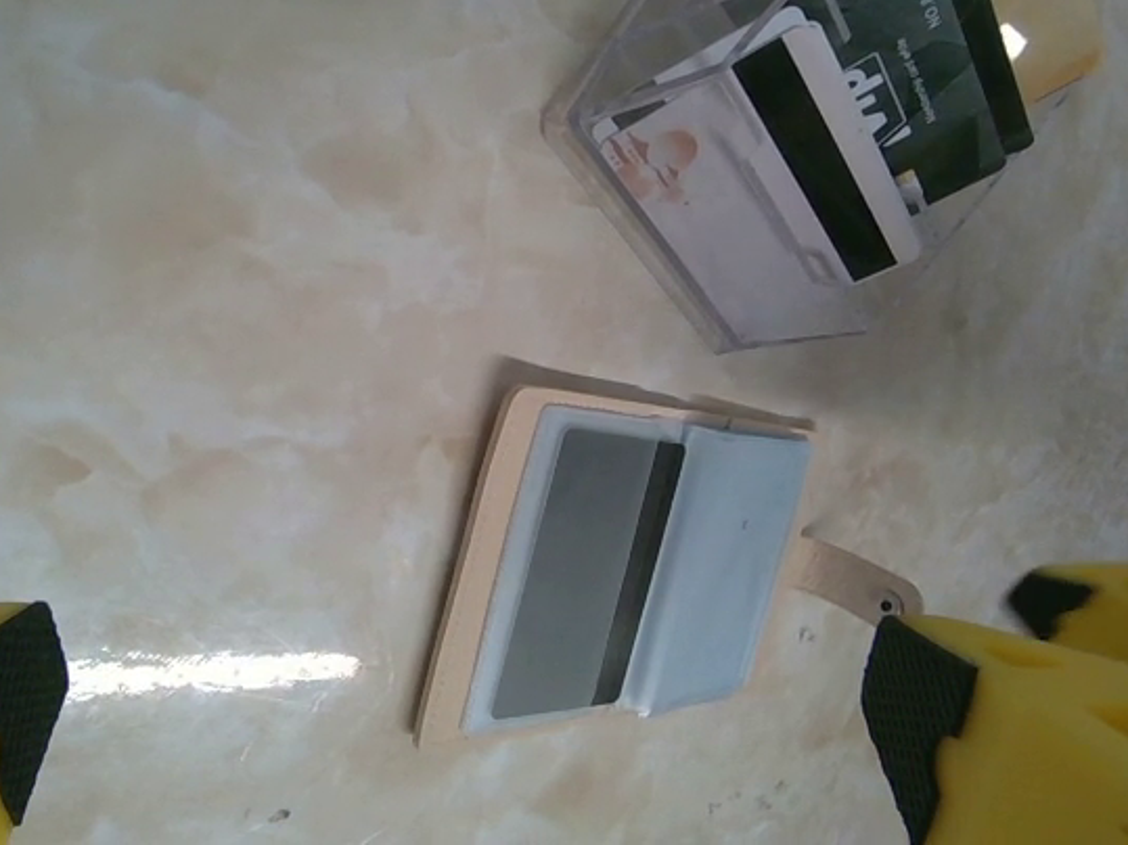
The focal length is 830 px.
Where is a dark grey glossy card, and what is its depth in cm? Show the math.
Pixel: (576, 574)
Edge pixels: (552, 710), (625, 435)
Apparent span = √((625 - 552)² + (710 - 435)²) = 285 px
True span ≈ 8.5 cm
Distance = focal length × true span / apparent span = 830 × 8.5 / 285 = 24.8 cm
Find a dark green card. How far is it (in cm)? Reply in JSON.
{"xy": [921, 40], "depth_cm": 20.8}
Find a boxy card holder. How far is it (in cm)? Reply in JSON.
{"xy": [580, 124], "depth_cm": 21.0}
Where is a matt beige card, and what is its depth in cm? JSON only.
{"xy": [467, 574], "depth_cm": 21.8}
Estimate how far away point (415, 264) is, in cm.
19.8
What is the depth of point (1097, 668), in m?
0.07
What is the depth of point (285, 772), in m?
0.20
